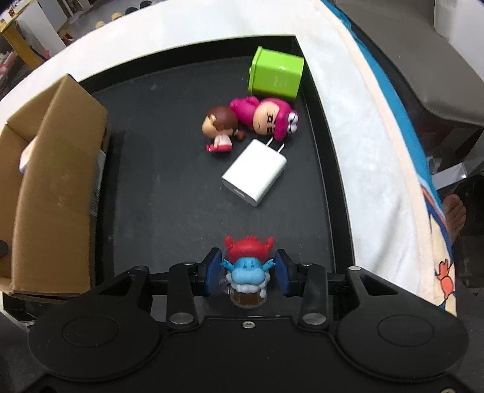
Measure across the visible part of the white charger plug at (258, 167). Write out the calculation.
Real span: about 3.6 cm
Edge pixels: (240, 154), (275, 180)
Span in pixels = sqrt((275 - 240)^2 + (180 - 154)^2) = 44 px
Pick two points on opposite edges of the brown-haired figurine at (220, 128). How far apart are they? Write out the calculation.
Real span: about 3.1 cm
Edge pixels: (203, 133), (237, 125)
Span in pixels = sqrt((237 - 203)^2 + (133 - 125)^2) = 35 px
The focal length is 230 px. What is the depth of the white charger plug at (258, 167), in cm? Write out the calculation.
Depth = focal length * real span / span in pixels = 230 * 3.6 / 44 = 18.8 cm
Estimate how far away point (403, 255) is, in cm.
16.1
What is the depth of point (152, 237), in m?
0.185
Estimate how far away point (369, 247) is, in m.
0.168
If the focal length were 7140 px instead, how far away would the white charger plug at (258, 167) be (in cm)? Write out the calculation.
Depth = focal length * real span / span in pixels = 7140 * 3.6 / 44 = 584.2 cm
